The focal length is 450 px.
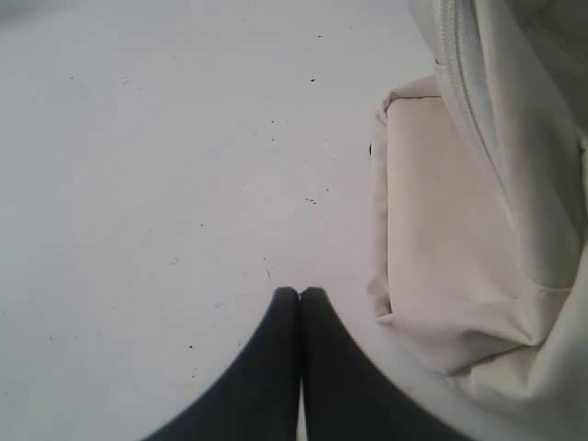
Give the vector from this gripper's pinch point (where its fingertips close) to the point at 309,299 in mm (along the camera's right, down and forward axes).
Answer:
(2, -8, -11)

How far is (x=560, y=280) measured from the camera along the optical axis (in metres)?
0.15

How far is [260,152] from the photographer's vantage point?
1.167 ft

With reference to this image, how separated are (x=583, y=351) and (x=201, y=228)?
8.66 inches

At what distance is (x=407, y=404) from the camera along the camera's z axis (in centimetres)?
6.8

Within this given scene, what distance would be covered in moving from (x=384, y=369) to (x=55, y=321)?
18.5cm

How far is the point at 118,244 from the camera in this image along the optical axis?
0.30 m

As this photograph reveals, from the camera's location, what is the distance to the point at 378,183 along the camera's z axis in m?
0.31

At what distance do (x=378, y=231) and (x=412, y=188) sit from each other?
0.03 metres

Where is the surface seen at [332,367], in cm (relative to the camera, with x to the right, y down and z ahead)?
(0.7, 2.9, 7.9)

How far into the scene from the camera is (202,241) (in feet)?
0.96

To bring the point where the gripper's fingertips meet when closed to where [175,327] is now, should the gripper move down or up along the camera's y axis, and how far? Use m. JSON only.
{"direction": "down", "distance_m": 0.039}

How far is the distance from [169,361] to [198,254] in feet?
0.23

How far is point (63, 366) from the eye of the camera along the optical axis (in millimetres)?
242

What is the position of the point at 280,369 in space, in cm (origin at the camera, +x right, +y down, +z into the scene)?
(-0.2, 2.9, 7.9)

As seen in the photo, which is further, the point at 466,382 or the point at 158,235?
the point at 158,235

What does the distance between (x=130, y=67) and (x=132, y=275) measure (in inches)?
11.05

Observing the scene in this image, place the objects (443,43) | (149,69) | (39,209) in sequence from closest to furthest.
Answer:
(443,43) < (39,209) < (149,69)

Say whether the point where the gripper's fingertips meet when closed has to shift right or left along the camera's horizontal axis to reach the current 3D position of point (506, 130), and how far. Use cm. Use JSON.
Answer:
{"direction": "right", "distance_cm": 6.6}

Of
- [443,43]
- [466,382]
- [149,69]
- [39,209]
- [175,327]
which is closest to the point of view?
[443,43]

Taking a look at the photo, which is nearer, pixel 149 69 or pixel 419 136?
pixel 419 136

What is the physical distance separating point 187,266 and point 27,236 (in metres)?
0.12

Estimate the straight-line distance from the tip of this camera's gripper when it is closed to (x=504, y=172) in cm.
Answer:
8.6

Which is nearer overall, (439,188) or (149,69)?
(439,188)

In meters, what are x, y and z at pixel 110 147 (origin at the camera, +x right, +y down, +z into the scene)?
(-0.150, -0.044, 0.375)

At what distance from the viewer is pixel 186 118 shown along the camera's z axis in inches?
15.71

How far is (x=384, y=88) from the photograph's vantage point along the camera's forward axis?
0.41 meters
